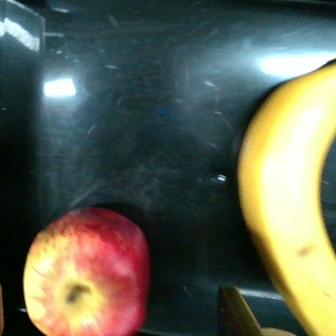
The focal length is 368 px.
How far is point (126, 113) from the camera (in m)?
0.225
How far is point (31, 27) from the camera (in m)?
0.223
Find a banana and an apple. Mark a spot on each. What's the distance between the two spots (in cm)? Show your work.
Banana: pixel (295, 221), depth ≈ 18.5 cm
Apple: pixel (88, 279), depth ≈ 17.5 cm
Offset across the image ≈ 10.7 cm
Depth offset = 18.5 - 17.5 = 1.0 cm
Total distance = √(offset across the image² + depth offset²) = √(10.7² + 1.0²) = 10.7 cm
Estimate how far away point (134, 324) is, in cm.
17.9
